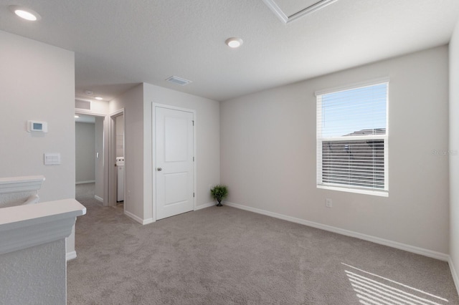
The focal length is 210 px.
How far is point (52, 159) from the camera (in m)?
2.307
